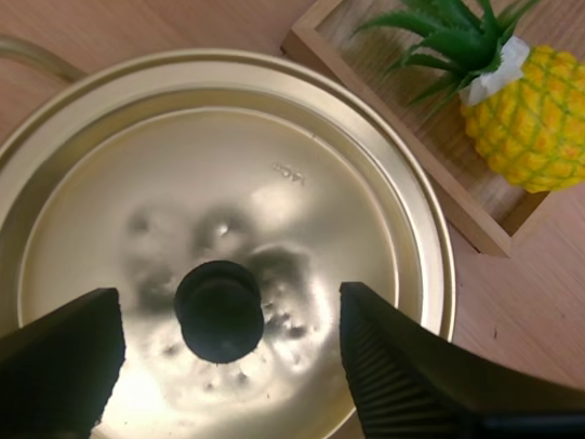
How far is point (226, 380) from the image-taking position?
0.476 feet

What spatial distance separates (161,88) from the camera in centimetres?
13.6

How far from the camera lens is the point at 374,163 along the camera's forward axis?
6.12 inches

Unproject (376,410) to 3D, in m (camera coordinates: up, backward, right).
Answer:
(-0.042, -0.094, 0.019)

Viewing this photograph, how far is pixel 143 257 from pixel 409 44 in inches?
6.87

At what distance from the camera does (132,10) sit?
0.203 metres

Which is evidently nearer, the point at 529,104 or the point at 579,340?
the point at 529,104

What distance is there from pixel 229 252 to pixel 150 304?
0.031m

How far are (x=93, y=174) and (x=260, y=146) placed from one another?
0.188 ft

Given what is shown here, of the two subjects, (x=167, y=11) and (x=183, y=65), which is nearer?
(x=183, y=65)

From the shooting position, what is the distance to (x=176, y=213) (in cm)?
14.1

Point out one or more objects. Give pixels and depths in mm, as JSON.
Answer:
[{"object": "single black knob", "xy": [220, 310], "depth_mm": 118}]

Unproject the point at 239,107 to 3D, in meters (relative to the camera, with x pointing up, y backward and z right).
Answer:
(0.039, -0.146, -0.019)

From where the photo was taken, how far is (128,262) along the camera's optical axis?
0.140 metres

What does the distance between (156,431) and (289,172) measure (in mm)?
102

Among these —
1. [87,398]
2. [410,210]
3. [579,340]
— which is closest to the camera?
[87,398]

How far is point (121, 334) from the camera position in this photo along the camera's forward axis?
124mm

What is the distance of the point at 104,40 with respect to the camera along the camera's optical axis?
20.1 cm
